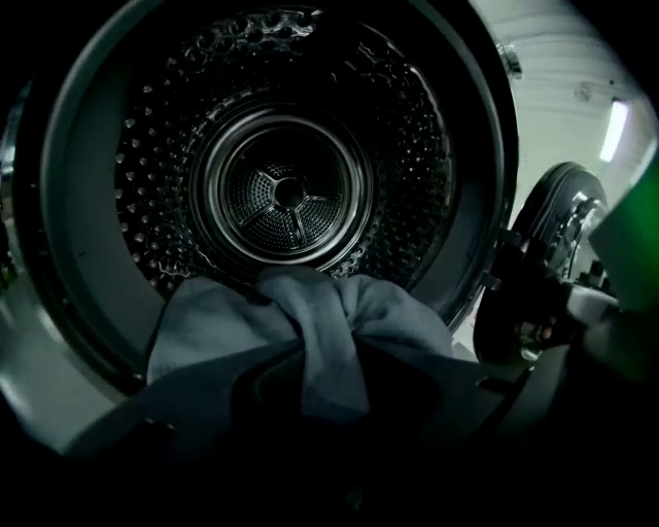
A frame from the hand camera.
Q1. Judging by depth only, is the surface at (x=444, y=285) nearer to the viewer than the surface at (x=242, y=230)?
A1. Yep

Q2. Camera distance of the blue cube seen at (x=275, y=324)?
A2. Not visible

Q3. In three-dimensional space, how far apart are the drum seen at (x=283, y=189) and the surface at (x=215, y=262)?
A3. About 30.8 cm

